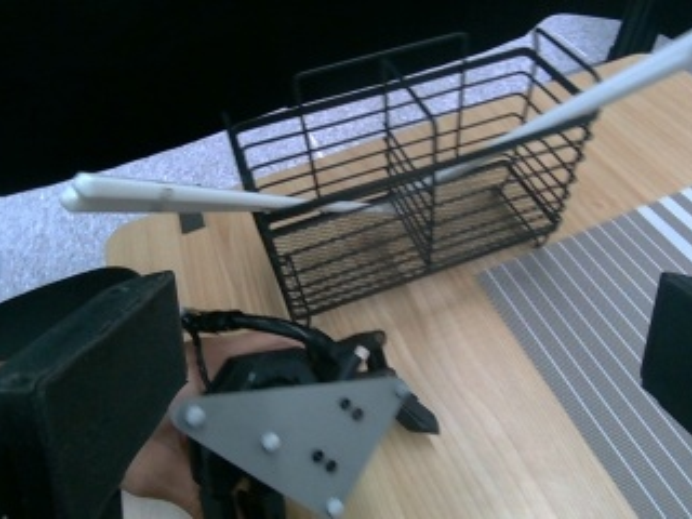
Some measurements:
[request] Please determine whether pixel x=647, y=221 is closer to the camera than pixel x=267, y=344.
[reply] Nope.
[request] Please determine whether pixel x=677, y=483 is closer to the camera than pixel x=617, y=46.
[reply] Yep.
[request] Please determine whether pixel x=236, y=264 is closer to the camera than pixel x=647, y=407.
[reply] Nope.
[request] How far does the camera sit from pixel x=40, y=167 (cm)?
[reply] 113.4cm.
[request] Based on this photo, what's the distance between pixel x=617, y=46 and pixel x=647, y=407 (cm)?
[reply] 139.6cm.
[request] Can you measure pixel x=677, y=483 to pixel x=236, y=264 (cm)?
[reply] 32.8cm.
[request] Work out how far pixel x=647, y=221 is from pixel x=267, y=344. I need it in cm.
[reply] 31.7cm.
